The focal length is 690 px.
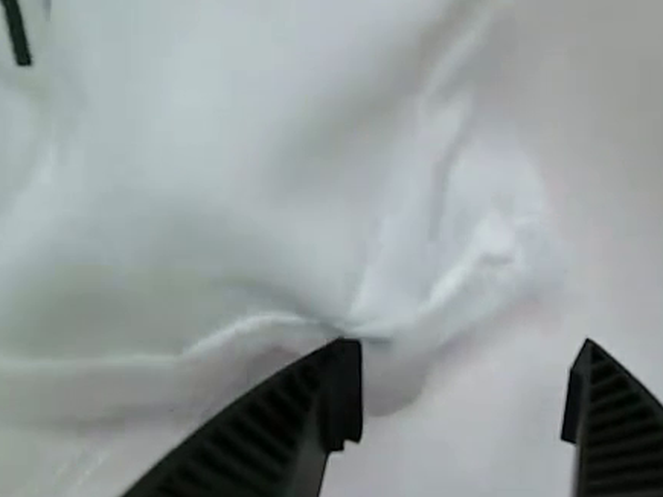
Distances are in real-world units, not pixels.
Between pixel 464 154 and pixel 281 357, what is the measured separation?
6.2 cm

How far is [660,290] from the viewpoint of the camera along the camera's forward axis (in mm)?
147

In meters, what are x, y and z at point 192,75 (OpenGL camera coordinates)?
(-0.028, 0.035, -0.142)

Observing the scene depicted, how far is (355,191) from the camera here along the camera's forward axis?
14.7 centimetres

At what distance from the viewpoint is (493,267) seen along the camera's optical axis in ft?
0.490

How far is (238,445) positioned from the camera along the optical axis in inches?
4.06

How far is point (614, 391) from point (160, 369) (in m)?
0.102

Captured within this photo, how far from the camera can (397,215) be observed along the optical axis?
0.487 ft

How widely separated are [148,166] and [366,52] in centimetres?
5.1

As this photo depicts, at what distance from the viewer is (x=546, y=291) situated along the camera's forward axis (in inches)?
5.93

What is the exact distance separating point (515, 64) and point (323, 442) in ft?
0.267

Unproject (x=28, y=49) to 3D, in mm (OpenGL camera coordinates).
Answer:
(-60, 39, -145)

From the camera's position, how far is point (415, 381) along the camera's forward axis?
0.530ft

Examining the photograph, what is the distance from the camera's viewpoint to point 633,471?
0.091m

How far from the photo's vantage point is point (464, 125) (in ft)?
0.463

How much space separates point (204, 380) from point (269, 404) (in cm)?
5.2

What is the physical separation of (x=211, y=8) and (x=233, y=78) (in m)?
0.014

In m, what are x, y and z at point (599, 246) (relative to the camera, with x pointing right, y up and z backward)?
(0.058, 0.001, -0.145)
